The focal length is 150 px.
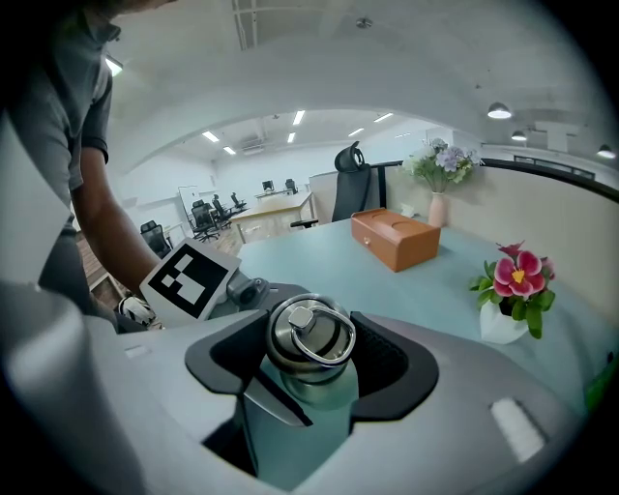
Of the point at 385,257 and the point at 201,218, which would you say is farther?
the point at 201,218

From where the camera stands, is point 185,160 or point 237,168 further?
point 237,168

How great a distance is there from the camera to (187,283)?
0.10 metres

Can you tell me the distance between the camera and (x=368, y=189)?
73.5 cm

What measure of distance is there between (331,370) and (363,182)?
0.85 meters

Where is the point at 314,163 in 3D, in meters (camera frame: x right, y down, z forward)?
(0.141, -3.186, 5.516)

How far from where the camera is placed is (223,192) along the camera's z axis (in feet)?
18.67

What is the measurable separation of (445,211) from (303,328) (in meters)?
0.66

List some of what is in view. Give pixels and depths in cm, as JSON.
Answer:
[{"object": "steel lid", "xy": [311, 334], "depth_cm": 8.5}]

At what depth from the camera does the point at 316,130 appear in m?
4.71

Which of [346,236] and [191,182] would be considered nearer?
[346,236]

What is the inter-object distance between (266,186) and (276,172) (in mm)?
738

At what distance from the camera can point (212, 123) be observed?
1667 mm

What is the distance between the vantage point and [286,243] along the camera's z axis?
0.59 m

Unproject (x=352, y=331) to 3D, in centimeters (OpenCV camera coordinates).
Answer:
(2.7, 5.9, 8.5)

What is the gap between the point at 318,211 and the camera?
226.2 centimetres

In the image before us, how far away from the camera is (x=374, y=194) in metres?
0.85

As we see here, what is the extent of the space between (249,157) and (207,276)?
6715mm
